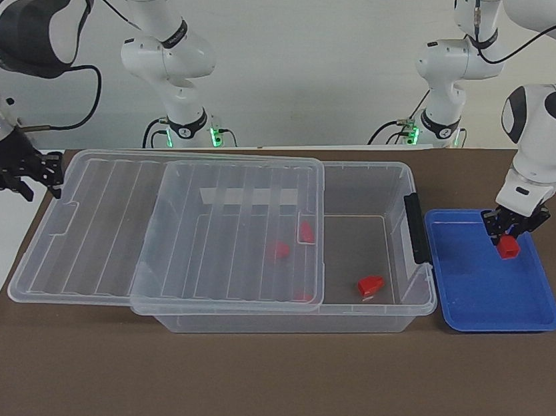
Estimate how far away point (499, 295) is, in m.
0.967
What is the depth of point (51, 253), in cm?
80.6
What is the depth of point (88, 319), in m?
0.920
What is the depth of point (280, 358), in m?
0.878
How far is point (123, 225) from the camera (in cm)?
85.1
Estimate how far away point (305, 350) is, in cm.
89.0
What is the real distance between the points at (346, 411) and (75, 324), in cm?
62.4
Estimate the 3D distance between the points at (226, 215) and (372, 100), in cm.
121.4
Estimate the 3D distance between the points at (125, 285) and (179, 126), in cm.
66.4
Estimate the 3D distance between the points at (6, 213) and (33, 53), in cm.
74.8
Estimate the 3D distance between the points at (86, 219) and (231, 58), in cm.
106.5
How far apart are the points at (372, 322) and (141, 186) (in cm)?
60.0
